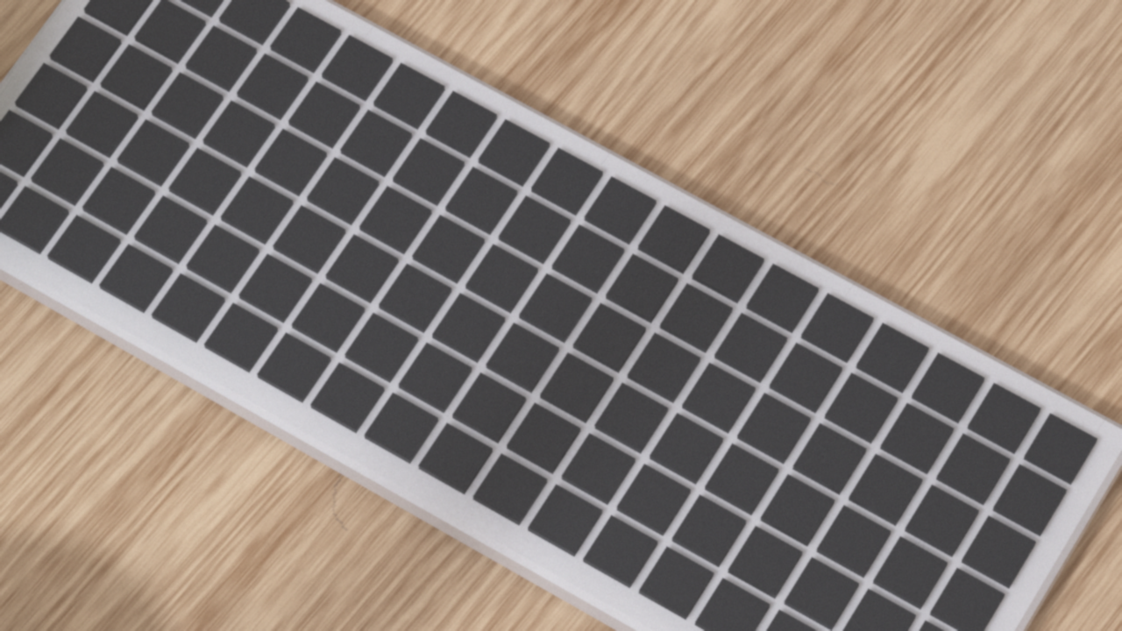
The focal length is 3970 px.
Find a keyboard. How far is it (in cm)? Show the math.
Location: (527, 330)
Edge pixels: (12, 66), (1034, 616)
Apparent size = sqrt((1034 - 12)**2 + (616 - 66)**2) = 1161 px
Physical size ~ 35.8 cm
Distance = focal length * physical size / apparent size = 3970 * 35.8 / 1161 = 122.4 cm
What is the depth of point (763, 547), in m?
1.16
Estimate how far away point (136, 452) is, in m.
1.20
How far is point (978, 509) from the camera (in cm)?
116.9
